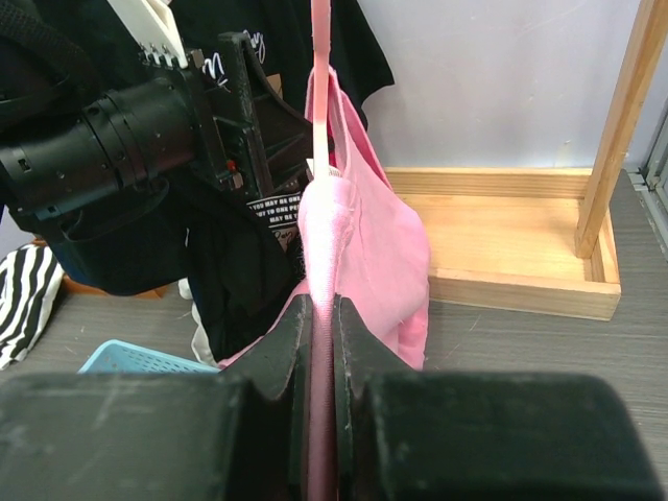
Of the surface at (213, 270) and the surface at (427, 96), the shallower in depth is the surface at (213, 270).
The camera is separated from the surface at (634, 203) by 24.1 in.
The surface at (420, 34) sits 24.1 in from the camera.
